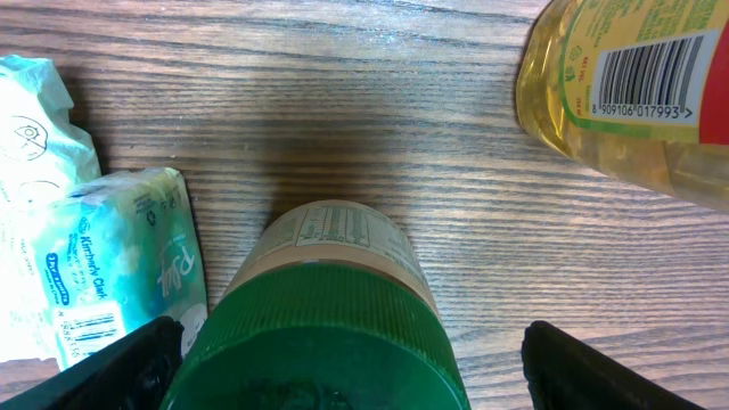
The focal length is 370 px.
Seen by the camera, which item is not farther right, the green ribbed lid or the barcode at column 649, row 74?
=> The green ribbed lid.
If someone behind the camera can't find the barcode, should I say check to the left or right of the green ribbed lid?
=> Right.
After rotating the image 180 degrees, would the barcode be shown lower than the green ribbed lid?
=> Yes.
